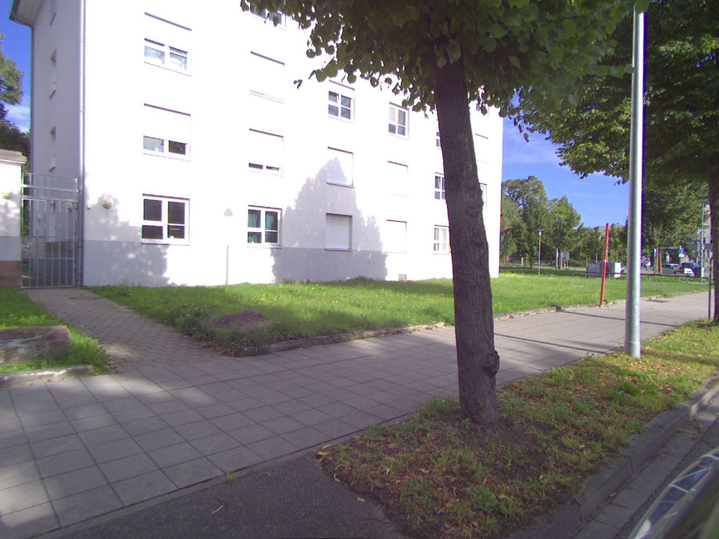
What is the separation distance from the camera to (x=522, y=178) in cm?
6918

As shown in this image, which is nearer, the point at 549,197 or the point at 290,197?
the point at 290,197

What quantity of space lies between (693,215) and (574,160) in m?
42.1

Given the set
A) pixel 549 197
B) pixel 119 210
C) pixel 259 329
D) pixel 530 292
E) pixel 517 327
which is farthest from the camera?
pixel 549 197

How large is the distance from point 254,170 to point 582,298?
38.3 ft

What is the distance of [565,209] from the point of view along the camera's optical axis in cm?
7043

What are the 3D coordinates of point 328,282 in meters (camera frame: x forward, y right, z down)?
(16.54, -1.19, 0.47)

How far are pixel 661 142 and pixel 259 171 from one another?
11.9m

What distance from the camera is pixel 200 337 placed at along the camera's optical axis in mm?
6794

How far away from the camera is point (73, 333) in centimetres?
556

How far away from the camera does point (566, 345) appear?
7690 mm

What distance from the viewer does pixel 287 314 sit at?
8251 millimetres

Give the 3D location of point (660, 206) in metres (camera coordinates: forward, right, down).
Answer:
(43.03, 27.40, -5.58)

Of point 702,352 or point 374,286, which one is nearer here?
point 702,352

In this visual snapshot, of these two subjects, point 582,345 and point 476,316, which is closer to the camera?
point 582,345

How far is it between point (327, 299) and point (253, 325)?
5.41 meters

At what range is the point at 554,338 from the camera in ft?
26.9

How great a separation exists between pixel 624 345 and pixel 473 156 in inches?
240

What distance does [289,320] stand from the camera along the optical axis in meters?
7.61

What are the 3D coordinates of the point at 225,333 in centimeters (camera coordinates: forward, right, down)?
(638, -196, 90)

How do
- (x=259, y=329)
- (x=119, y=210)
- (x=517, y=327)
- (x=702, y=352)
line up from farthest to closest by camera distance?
(x=119, y=210)
(x=517, y=327)
(x=702, y=352)
(x=259, y=329)

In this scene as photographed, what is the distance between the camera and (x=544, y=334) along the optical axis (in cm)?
861

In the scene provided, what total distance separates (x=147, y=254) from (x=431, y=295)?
888 centimetres
